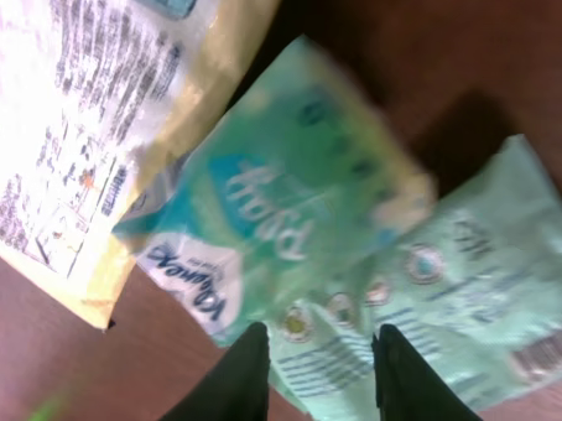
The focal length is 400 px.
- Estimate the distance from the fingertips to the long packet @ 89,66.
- 3.8 inches.
